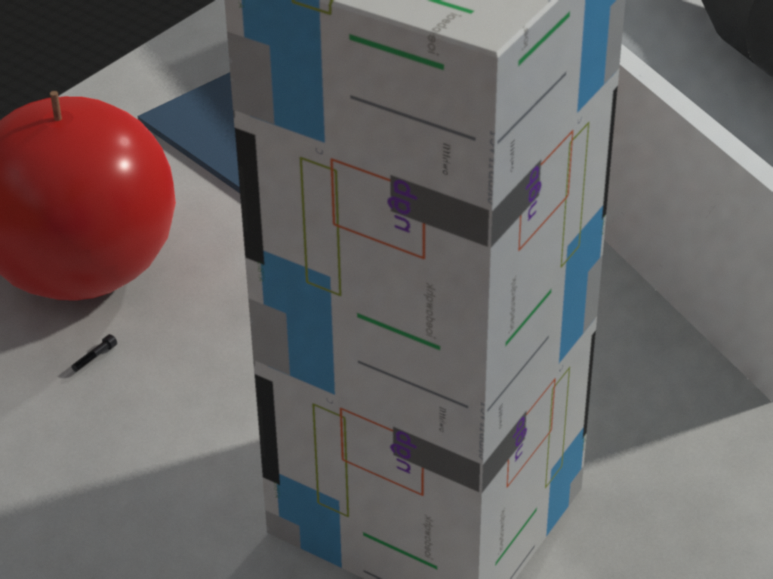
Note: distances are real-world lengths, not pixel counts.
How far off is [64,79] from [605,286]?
148.1 centimetres

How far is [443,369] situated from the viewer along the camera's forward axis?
1.430 ft

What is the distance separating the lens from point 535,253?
430mm

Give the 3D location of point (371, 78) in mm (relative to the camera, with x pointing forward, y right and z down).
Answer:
(393, -4, -48)

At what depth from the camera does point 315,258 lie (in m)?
0.438

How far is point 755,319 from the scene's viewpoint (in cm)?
55.8

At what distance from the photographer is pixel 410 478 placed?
18.45 inches

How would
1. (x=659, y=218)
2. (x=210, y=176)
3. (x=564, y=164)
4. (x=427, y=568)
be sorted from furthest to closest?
(x=210, y=176) → (x=659, y=218) → (x=427, y=568) → (x=564, y=164)

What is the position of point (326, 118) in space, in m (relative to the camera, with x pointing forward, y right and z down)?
(0.408, -0.014, -0.040)

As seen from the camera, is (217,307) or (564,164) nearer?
(564,164)

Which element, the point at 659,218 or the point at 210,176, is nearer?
the point at 659,218

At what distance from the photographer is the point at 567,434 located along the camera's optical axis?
1.650 ft

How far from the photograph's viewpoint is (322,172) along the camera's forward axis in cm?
41.9

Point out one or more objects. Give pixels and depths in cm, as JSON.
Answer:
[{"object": "bolt", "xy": [95, 352], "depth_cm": 58.1}]

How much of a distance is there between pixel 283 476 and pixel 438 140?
145mm

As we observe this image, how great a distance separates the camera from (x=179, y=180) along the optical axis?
661 mm

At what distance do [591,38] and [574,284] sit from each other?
3.04 inches

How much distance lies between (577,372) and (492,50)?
145 mm
